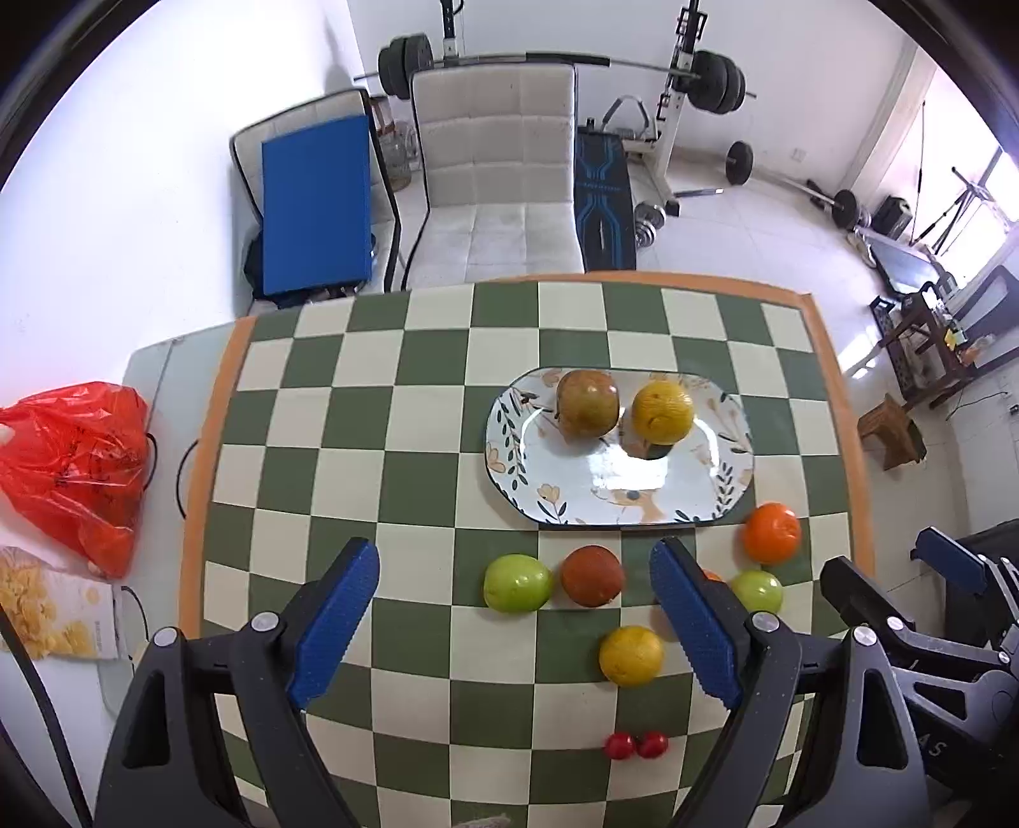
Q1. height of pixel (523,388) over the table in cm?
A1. about 2.3 centimetres

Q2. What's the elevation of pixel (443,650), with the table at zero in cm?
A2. about 0.0 centimetres

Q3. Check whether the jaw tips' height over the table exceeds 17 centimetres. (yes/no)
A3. yes

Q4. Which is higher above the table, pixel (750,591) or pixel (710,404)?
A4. pixel (750,591)

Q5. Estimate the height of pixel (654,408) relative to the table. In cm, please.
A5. about 6.2 centimetres

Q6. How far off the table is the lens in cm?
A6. about 37.3 centimetres

